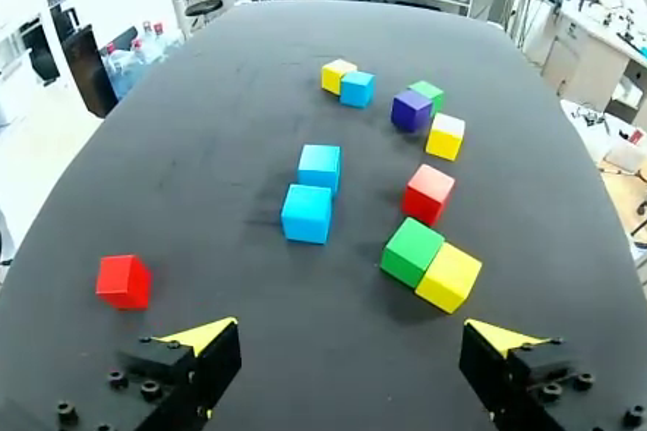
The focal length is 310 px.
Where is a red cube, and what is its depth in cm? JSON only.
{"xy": [122, 286], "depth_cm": 16.2}
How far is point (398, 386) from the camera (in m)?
0.167
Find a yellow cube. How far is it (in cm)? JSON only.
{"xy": [450, 277], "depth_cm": 18.3}
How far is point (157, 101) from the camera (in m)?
0.346
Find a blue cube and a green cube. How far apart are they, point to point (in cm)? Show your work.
Blue cube: pixel (308, 205), depth ≈ 21.1 cm
Green cube: pixel (412, 249), depth ≈ 19.4 cm
Offset in the image plane ≈ 7.4 cm
Depth offset = 21.1 - 19.4 = 1.7 cm
Straight-line distance = √(offset in the image plane² + depth offset²) = √(7.4² + 1.7²) = 7.6 cm
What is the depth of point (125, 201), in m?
0.241
